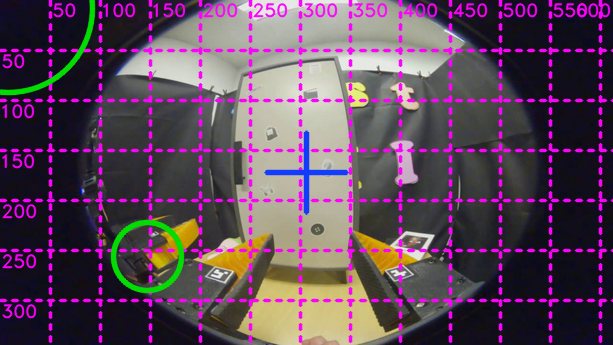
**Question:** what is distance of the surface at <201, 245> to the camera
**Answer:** approx. 869 mm

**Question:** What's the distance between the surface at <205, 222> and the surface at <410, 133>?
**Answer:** approx. 1632 mm

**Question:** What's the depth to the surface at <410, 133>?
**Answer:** approx. 778 mm

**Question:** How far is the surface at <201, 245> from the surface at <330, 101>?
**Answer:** approx. 1336 mm

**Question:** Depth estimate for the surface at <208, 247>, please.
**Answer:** approx. 922 mm

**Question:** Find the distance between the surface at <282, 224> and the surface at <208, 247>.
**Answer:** approx. 1011 mm

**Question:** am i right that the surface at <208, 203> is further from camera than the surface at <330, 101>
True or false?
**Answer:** true

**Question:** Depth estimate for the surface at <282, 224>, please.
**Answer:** approx. 432 mm

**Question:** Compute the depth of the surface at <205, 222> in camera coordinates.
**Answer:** approx. 952 mm

